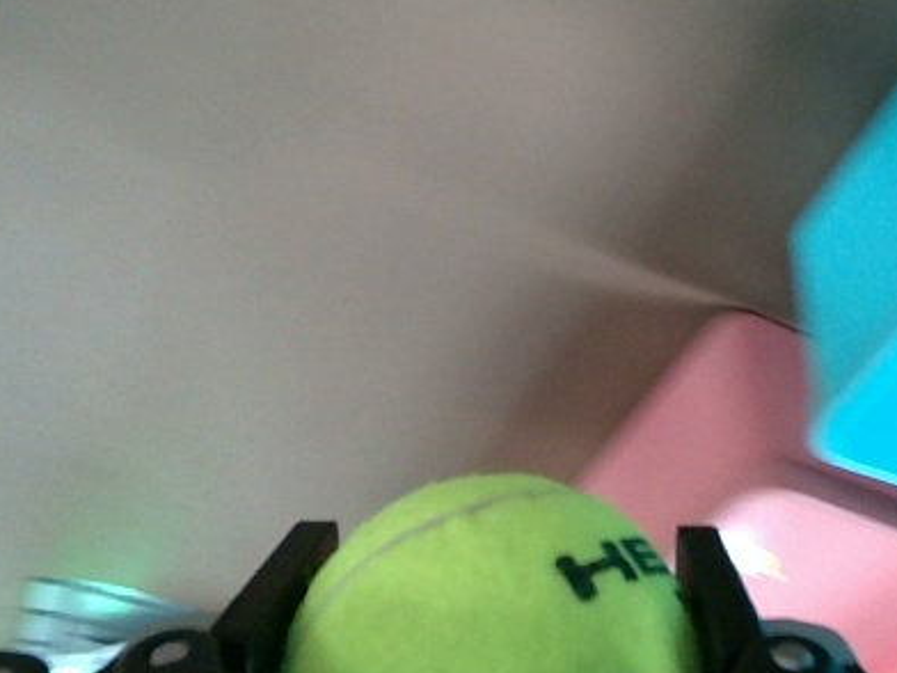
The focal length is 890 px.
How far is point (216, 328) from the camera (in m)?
0.354
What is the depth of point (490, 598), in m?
0.122
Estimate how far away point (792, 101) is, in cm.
31.1
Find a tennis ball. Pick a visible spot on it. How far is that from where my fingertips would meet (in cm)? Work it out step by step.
Where the fingertips would meet: pixel (512, 564), depth ~ 16.4 cm
Tennis ball: pixel (490, 637), depth ~ 11.7 cm
Ahead = object depth - fingertip depth = 11.7 - 16.4 = -4.7 cm
Right of the fingertips ~ 0.0 cm
Down from the fingertips ~ -0.7 cm
Straight-line distance = sqrt(ahead**2 + right**2 + down**2) = sqrt((-4.7)**2 + 0.0**2 + (-0.7)**2) = 4.8 cm
